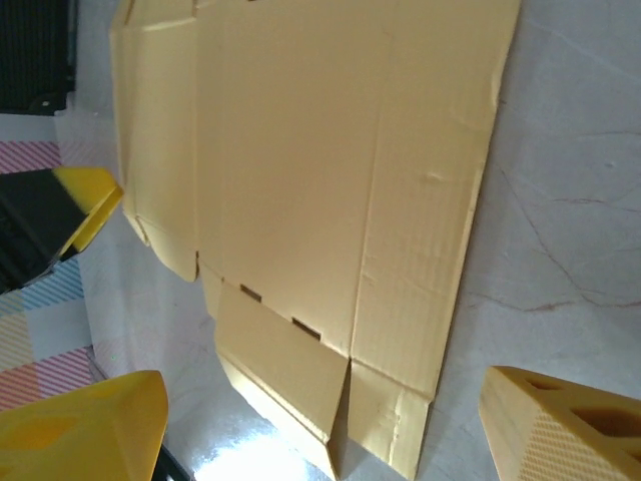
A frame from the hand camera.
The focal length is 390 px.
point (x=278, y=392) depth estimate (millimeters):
210
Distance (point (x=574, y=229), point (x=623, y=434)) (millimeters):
53
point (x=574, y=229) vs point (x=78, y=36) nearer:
point (x=574, y=229)
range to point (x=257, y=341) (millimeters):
225
